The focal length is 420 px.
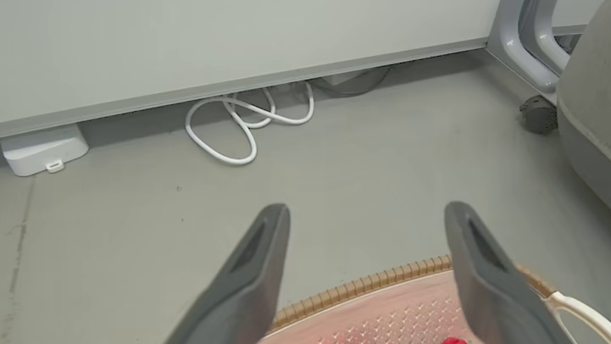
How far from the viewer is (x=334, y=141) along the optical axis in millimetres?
627

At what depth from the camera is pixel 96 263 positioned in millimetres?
501

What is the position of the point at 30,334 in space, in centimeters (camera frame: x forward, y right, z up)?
(44.9, -27.3, -16.3)

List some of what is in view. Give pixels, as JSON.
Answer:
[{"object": "coiled white cable", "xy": [245, 131]}]

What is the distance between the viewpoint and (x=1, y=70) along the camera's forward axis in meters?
0.508

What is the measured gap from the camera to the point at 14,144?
58.9 centimetres

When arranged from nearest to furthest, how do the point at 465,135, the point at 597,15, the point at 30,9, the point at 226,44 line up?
the point at 597,15
the point at 30,9
the point at 226,44
the point at 465,135

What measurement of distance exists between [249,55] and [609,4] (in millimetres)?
443

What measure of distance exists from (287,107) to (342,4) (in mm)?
186

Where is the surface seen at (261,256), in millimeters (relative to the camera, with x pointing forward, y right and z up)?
(91, -9, -18)

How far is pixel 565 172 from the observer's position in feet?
1.850

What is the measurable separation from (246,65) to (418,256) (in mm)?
344

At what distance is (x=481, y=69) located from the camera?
755mm

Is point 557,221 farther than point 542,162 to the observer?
No

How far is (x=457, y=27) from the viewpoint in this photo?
648 millimetres

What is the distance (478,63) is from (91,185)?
675 mm

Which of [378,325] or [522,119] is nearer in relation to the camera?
[378,325]

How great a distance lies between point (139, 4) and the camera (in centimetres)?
50.1
